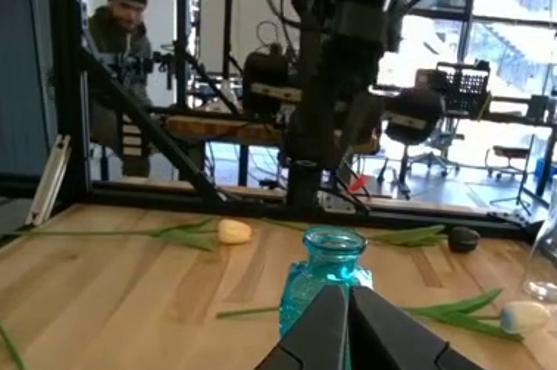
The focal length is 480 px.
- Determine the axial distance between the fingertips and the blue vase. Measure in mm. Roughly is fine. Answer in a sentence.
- The blue vase is 215 mm ahead.
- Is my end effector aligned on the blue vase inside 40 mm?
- no
